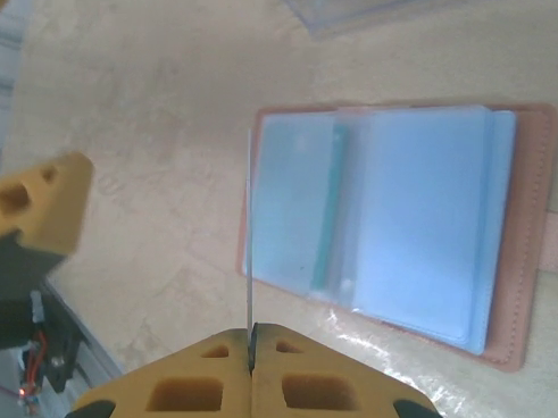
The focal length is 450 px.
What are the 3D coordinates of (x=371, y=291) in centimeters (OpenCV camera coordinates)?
(4.3, 3.8, 21.4)

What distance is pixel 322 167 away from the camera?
0.237 m

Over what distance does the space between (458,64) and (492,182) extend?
5.7 centimetres

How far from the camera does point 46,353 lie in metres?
0.455

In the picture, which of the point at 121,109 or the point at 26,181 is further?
the point at 121,109

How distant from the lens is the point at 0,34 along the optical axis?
0.636 meters

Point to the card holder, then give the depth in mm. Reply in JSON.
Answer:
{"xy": [402, 218], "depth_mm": 206}

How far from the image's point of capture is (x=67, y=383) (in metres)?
0.433

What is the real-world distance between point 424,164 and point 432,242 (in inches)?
1.35

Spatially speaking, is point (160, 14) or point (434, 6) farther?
point (160, 14)

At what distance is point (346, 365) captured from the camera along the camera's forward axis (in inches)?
2.99

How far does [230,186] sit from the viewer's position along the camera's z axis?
29.6 cm

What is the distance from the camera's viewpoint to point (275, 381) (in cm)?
7.1

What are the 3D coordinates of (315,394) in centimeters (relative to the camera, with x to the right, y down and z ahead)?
(0.6, 3.0, 7.5)

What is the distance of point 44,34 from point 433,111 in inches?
21.32

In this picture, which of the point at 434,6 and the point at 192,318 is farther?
the point at 192,318

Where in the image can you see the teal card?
(249, 247)

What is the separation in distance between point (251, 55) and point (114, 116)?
7.19 inches

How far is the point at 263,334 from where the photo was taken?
0.087 metres
